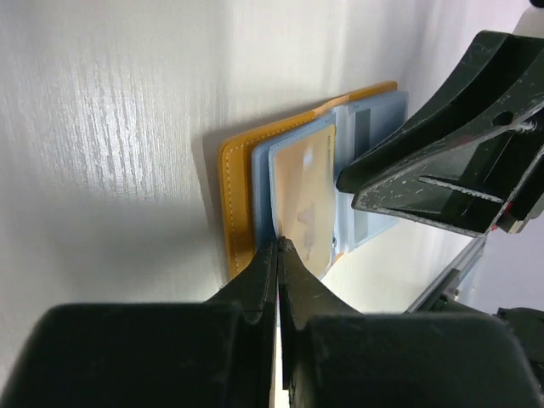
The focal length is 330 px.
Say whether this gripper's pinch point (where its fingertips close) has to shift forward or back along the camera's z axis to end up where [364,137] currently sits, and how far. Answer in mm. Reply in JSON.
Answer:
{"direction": "forward", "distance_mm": 41}

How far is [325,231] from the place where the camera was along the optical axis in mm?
187

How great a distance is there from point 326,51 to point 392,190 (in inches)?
3.07

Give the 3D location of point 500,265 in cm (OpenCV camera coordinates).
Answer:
(45.9, 12.5, 67.4)

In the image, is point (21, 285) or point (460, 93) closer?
point (21, 285)

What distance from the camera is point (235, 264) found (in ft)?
0.491

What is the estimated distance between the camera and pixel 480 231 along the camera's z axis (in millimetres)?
185

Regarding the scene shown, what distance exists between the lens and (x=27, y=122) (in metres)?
0.084

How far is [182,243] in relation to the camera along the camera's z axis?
0.425ft

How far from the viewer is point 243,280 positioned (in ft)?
0.313

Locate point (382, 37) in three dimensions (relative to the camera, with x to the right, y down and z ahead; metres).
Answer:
(0.064, -0.100, 0.198)

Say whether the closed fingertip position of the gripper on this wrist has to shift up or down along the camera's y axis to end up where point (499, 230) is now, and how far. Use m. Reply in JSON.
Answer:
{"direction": "down", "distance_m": 0.033}

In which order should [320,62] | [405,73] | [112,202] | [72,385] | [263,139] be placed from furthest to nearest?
[405,73], [320,62], [263,139], [112,202], [72,385]

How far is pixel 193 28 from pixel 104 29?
2.9 cm

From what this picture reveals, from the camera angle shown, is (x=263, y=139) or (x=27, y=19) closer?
(x=27, y=19)

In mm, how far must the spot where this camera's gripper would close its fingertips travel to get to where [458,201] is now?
112

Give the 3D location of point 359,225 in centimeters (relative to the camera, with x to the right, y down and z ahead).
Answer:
(5.2, 1.3, 20.8)

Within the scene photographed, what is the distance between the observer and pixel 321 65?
0.538 ft

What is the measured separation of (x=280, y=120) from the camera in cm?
15.2

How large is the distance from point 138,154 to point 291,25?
0.087 meters

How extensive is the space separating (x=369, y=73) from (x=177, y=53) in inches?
5.06

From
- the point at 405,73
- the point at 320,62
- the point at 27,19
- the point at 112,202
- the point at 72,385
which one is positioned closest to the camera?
the point at 72,385

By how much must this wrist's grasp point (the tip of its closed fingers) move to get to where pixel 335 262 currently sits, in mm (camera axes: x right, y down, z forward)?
(39, 20, 78)

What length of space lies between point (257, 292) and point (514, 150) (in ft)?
0.531

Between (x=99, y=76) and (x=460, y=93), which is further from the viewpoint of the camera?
(x=460, y=93)

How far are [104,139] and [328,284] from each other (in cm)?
17.2

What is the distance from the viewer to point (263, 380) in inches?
2.58
